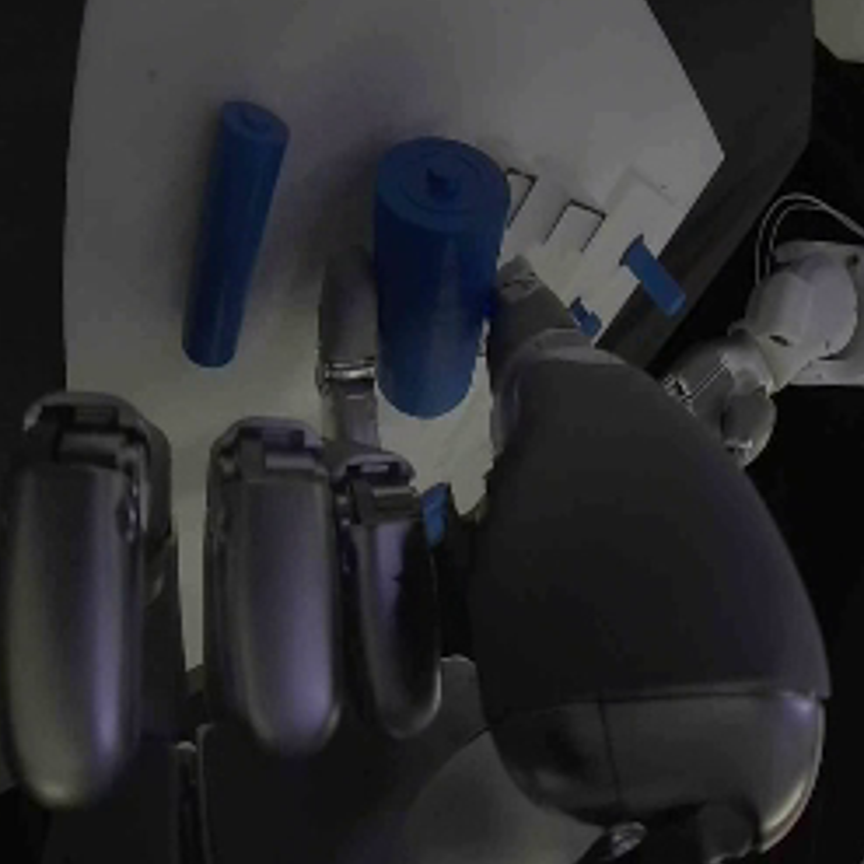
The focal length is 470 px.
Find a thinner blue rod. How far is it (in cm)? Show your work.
Location: (229, 229)
Opposite edges: (213, 363), (256, 105)
Apparent size = √((256 - 213)² + (363 - 105)²) = 262 px
True size ≈ 5.0 cm
Depth = focal length × true size / apparent size = 470 × 5.0 / 262 = 9.0 cm
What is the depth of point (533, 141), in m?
0.16
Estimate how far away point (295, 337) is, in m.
0.14
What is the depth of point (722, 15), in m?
0.18
